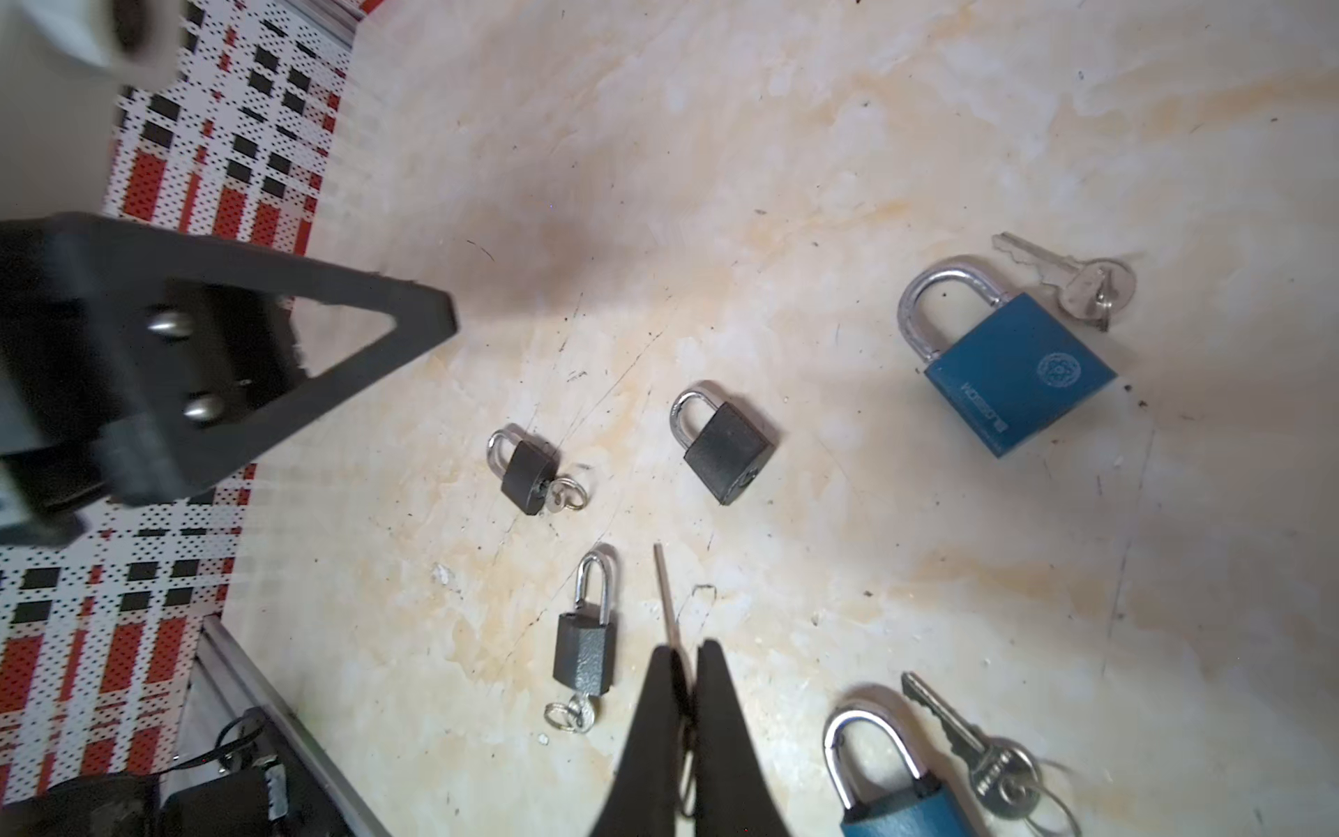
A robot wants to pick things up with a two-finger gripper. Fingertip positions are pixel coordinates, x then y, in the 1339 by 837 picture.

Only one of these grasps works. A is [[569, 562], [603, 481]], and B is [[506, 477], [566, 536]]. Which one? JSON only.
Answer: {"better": "B", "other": "misses"}

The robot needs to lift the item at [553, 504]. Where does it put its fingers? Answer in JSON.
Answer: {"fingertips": [[527, 530], [561, 439]]}

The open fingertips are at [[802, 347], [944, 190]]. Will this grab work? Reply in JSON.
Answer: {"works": false, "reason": "misses"}

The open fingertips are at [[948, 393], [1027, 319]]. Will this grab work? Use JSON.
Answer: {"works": false, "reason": "too_narrow"}

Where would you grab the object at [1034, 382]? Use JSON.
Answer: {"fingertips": [[902, 403], [1063, 280]]}

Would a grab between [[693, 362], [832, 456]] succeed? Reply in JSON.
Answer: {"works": false, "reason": "slips"}

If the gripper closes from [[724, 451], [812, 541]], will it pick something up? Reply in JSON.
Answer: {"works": false, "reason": "finger_hits_object"}

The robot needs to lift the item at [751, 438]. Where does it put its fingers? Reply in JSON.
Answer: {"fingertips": [[695, 416], [772, 497]]}

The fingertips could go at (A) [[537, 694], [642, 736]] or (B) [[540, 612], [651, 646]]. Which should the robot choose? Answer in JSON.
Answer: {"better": "B", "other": "misses"}

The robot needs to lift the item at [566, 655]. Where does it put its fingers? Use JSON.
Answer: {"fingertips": [[556, 608], [631, 627]]}

